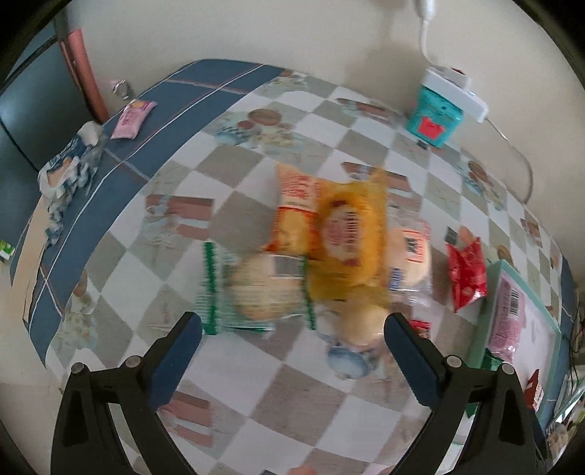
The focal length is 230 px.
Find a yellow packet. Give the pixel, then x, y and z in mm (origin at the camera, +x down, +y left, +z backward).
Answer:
[347,234], at (-13, -42, -165)

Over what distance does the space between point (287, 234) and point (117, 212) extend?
0.22 meters

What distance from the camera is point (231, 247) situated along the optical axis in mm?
212

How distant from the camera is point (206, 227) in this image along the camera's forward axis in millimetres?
218

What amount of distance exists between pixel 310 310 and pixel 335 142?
0.23 m

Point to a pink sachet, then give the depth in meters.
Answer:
[131, 118], 0.251 meters

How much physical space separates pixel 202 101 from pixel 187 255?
0.960ft

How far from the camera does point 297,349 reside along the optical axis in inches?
7.14

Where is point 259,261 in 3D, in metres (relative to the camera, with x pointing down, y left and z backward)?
(0.007, 0.023, -0.160)

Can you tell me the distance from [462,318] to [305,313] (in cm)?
19.4

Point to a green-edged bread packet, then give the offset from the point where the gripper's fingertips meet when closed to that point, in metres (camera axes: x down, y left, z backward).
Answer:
(256, 288), offset (-0.009, 0.024, -0.021)

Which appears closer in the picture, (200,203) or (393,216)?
(393,216)

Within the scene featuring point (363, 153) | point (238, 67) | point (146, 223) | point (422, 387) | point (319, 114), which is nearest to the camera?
point (422, 387)

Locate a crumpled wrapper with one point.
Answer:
[68, 164]

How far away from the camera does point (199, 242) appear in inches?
8.33

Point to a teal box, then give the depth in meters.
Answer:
[433,120], 0.261 meters

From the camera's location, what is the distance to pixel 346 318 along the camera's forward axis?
0.18 metres

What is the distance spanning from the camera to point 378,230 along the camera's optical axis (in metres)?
0.16

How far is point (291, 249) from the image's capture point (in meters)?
0.18

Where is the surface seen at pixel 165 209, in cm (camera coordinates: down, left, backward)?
(-4.7, 14.3, -22.3)

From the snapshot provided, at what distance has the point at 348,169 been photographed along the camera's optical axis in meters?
0.26

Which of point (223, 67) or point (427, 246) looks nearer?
point (427, 246)

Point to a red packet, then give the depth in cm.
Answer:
(465,272), 18.0 cm
